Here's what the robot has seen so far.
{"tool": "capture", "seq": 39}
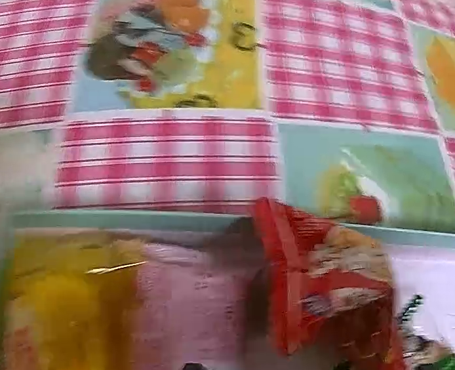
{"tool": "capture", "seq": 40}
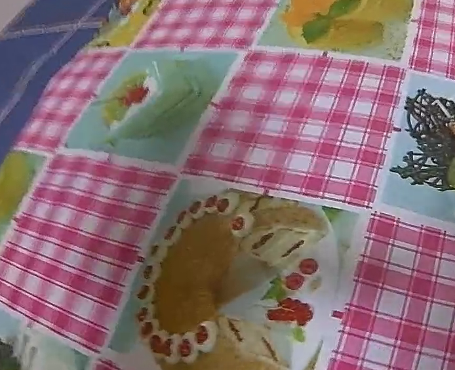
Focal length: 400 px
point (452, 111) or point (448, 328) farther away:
point (452, 111)
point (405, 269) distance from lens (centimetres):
18.7
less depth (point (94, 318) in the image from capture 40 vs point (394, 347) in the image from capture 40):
point (394, 347) in the image from capture 40
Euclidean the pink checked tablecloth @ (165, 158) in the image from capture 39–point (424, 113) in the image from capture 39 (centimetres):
18.0
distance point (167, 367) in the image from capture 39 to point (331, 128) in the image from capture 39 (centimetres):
16.9
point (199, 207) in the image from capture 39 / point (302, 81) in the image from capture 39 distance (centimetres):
11.1
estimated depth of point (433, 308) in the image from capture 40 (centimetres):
17.2
